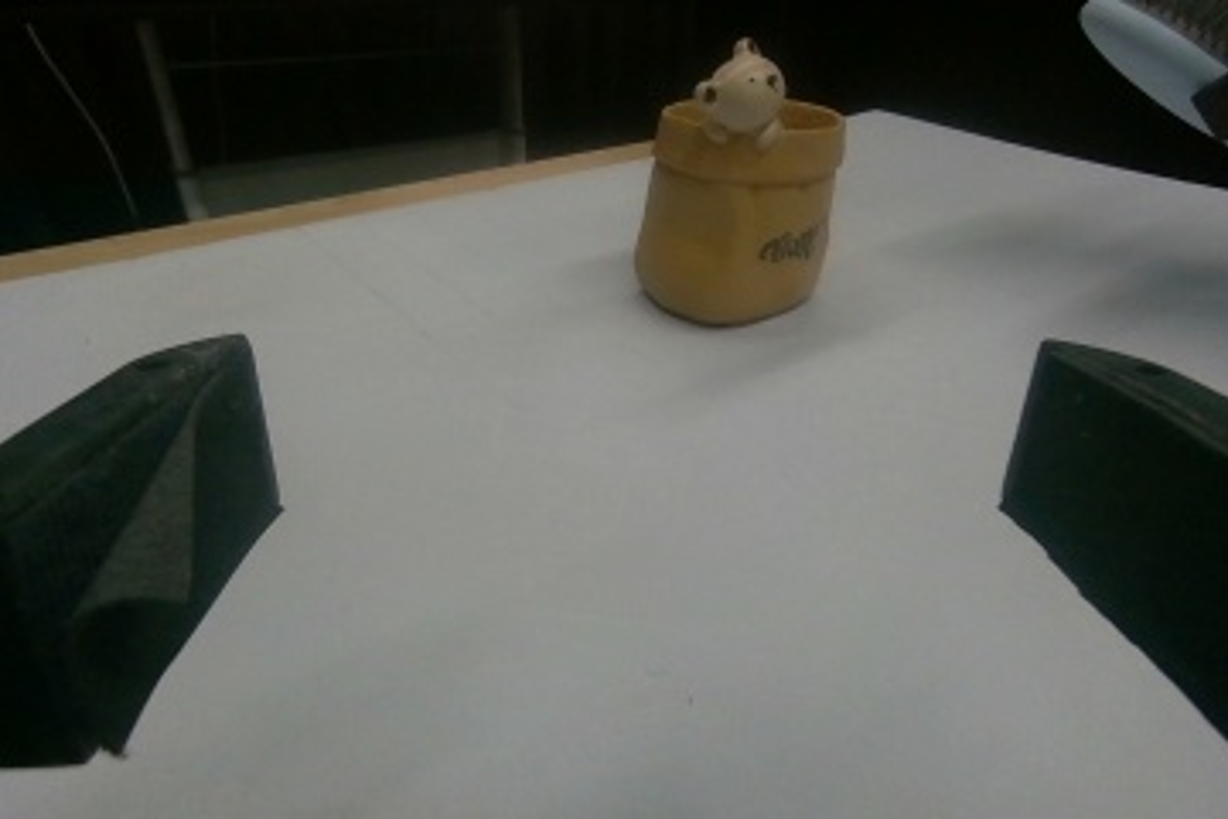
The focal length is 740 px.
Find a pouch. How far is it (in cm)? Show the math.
Location: (738, 237)
Opposite edges: (717, 327), (765, 58)
Size in pixels = √((765 - 717)² + (327 - 58)²) = 273 px
Actual size ≈ 10.1 cm
Depth = focal length × actual size / size in pixels = 740 × 10.1 / 273 = 27.4 cm
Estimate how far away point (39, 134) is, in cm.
130.9
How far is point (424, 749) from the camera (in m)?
0.151
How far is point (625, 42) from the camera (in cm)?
212.8
